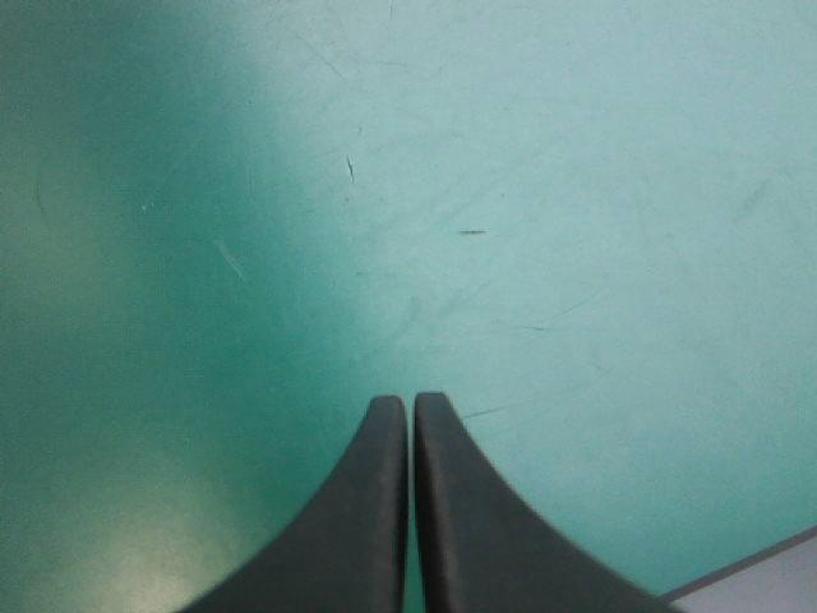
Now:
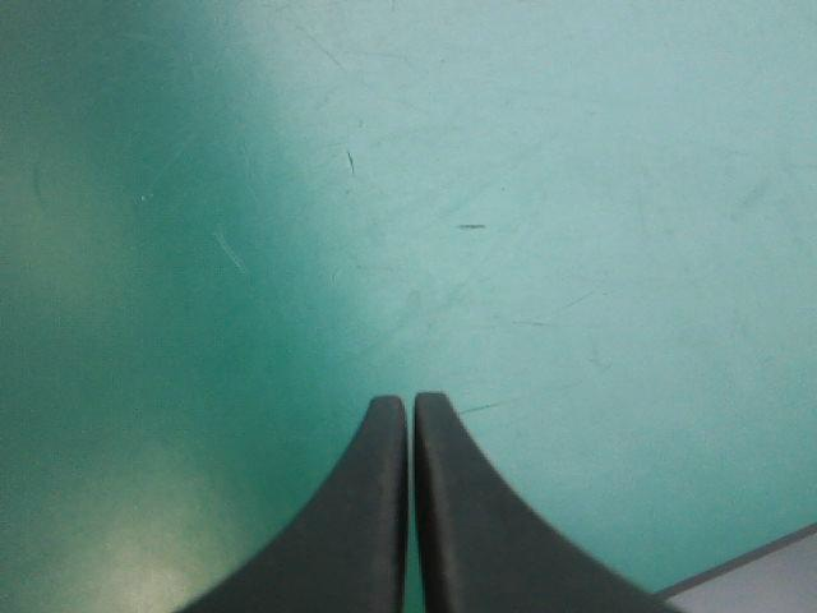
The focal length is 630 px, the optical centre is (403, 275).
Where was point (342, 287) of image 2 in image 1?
[343, 294]
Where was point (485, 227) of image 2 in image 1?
[485, 233]
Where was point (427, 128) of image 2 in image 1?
[426, 134]
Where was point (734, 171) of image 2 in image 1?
[733, 174]
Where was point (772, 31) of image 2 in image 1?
[770, 34]
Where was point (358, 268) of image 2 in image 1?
[358, 275]
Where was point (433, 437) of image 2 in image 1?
on the gripper
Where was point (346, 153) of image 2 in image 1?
[346, 160]
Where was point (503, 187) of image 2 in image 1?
[503, 192]
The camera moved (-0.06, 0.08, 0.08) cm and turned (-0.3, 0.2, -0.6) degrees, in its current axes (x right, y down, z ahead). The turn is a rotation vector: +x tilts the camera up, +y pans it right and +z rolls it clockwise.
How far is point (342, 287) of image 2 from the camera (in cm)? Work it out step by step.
In image 1: (343, 294)
Lens distortion: small
With the camera's turn undone = (343, 294) rotated by (0.3, -0.2, 0.6) degrees = (341, 290)
Shift in y = 290 - 287 = 3 px, too small to triangulate
Depth by eye ~ 21.8 cm
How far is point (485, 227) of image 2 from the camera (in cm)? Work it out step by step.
In image 1: (485, 233)
Lens distortion: small
With the camera's turn undone = (485, 233) rotated by (0.3, -0.2, 0.6) degrees = (483, 231)
Shift in y = 231 - 227 = 4 px, too small to triangulate
Depth by eye ~ 22.4 cm
